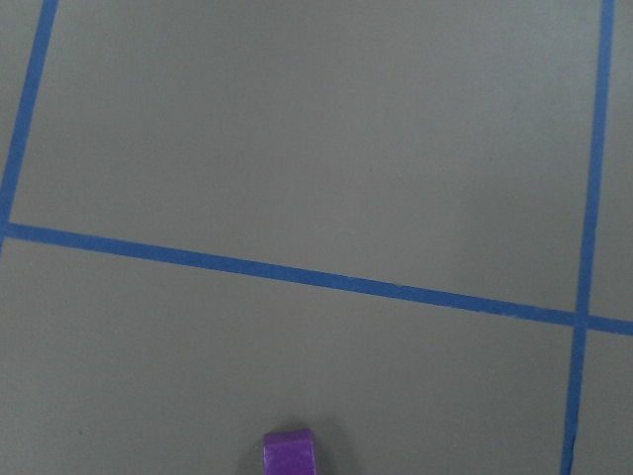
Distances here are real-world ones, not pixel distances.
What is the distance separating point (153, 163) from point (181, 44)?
0.092 meters

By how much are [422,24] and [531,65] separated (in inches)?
3.76

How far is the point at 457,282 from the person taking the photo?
1.162ft

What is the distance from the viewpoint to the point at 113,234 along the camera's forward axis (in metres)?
0.327

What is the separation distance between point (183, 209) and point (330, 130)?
124 millimetres

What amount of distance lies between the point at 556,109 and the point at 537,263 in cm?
12.7

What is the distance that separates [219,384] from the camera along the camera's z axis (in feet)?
1.080

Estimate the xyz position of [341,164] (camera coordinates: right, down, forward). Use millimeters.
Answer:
(19, -57, 349)

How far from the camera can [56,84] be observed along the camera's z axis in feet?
1.077

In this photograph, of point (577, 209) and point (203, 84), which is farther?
point (577, 209)

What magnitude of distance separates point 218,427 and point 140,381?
63 mm

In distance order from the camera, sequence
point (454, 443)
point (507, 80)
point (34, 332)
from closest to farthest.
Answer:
point (34, 332) → point (454, 443) → point (507, 80)

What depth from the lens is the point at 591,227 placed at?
370mm

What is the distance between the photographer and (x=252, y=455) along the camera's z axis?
329 mm

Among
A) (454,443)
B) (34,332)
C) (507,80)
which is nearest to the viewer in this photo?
(34,332)

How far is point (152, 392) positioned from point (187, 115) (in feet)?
0.657

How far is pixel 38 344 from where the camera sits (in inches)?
12.49

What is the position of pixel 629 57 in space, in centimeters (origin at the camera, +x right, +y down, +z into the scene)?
(26.3, -15.3, 38.4)

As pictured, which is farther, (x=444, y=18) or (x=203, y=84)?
(x=444, y=18)

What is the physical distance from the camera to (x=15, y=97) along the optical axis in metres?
0.324

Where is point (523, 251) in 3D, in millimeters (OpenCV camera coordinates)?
(163, 9, 362)

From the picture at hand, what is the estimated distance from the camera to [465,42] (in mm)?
367

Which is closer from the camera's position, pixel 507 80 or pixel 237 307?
pixel 237 307
